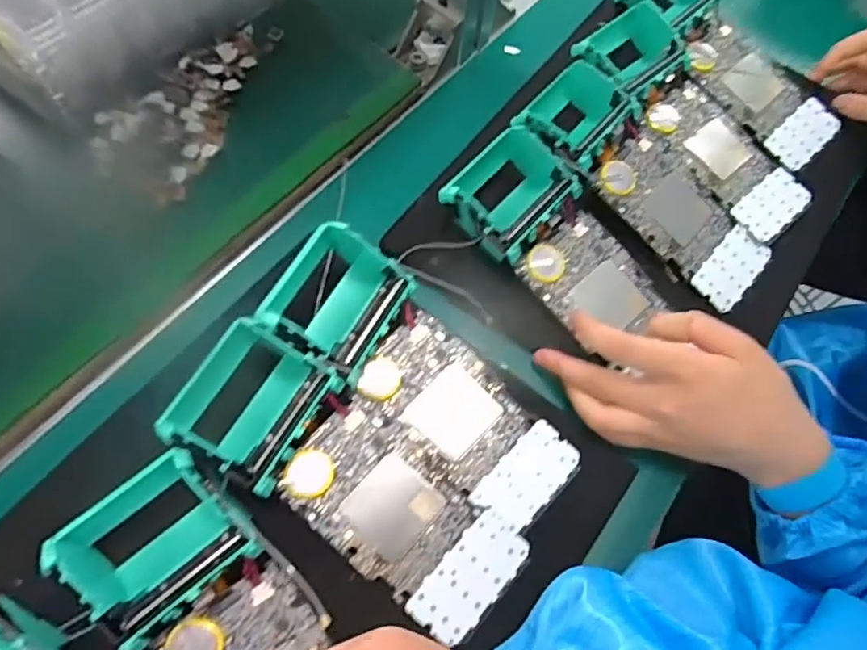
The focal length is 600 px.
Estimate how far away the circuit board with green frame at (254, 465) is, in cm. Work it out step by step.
Opposite edges: (199, 368), (427, 631)
Real size: about 17.8 cm
Size in pixels = sqrt((427 - 199)^2 + (631 - 368)^2) = 348 px
Distance = focal length * real size / size in pixels = 600 * 17.8 / 348 = 30.7 cm
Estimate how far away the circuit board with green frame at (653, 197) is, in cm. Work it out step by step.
Opposite edges: (546, 87), (757, 279)
Real size: about 19.4 cm
Size in pixels = sqrt((757 - 546)^2 + (279 - 87)^2) = 285 px
Distance = focal length * real size / size in pixels = 600 * 19.4 / 285 = 40.8 cm
